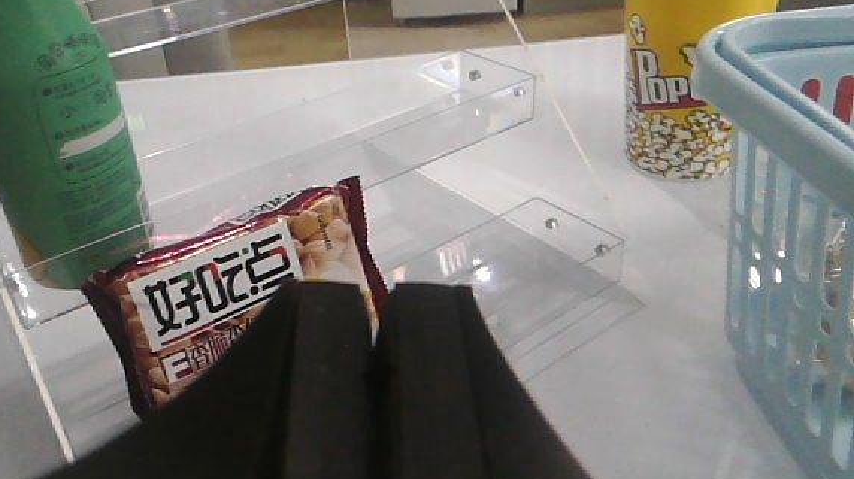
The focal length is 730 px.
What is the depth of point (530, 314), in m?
0.477
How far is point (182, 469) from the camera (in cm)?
6.8
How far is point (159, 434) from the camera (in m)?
0.073
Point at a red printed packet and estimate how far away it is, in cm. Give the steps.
Pixel: (172, 306)
Edges: (114, 342), (367, 247)
Apparent span = √((367 - 114)² + (342 - 247)²) = 270 px
Actual span ≈ 13.3 cm
Distance = focal length · actual span / apparent span = 730 · 13.3 / 270 = 36.0 cm
